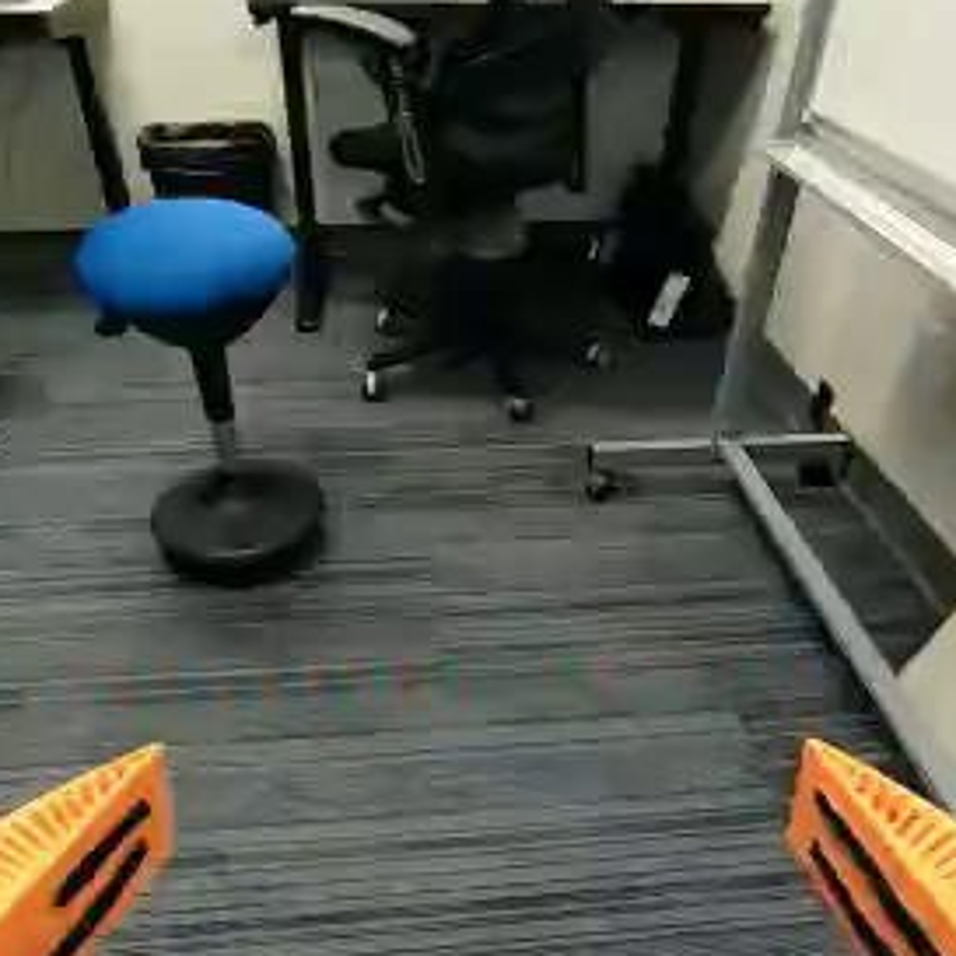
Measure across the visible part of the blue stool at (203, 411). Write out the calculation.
Real size ≈ 60.3 cm
Opposite edges: (178, 202), (224, 580)
Size in the image = √((224 − 178)² + (580 − 202)²) = 381 px
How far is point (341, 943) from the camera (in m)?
1.009
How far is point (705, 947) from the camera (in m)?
1.011
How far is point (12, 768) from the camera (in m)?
1.200
